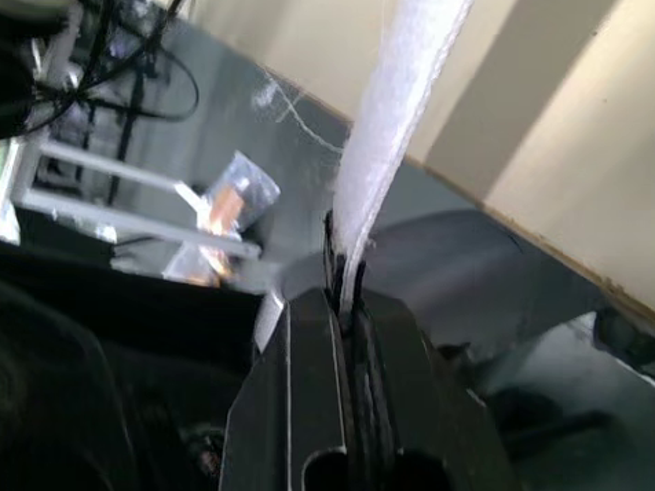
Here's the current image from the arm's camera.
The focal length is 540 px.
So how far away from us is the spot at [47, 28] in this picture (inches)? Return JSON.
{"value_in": 9.6}

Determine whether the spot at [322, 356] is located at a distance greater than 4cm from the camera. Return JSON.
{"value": true}

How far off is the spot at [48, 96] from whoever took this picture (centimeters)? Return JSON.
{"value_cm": 26.0}

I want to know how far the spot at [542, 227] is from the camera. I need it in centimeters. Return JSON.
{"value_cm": 9.3}

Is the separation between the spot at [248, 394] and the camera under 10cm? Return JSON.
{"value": true}

